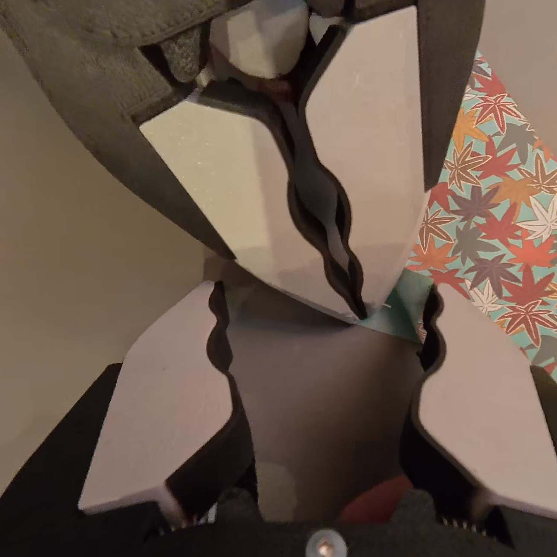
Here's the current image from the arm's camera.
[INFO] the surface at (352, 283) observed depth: 4.8 inches
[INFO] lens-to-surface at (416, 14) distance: 2.8 inches
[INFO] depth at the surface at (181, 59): 3.0 inches
